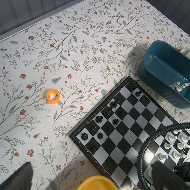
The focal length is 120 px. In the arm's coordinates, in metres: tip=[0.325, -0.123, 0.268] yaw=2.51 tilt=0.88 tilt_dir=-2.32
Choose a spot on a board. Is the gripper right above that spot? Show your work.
Board: pixel (135, 125)
Spot straight below the gripper: (77, 159)
Error right in the image ≈ 0.171 m
Error up in the image ≈ 0.087 m
Image right, in the arm's axes = (cos(yaw), sin(yaw)) = (cos(2.51), sin(2.51)) = (-0.807, 0.590)
Image up, in the arm's axes = (-sin(yaw), cos(yaw)) = (-0.590, -0.807)
Move = error right * image right + error up * image up = 0.171 * (-0.807, 0.590) + 0.087 * (-0.590, -0.807) = (-0.189, 0.031) m
Target = tip + move = (0.325, -0.123) + (-0.189, 0.031) = (0.136, -0.092) m
Distance to move = sqrt((-0.189)^2 + 0.031^2) = 0.192 m
Lined up (within 0.02 m)? 0.192 >= 0.02, so no
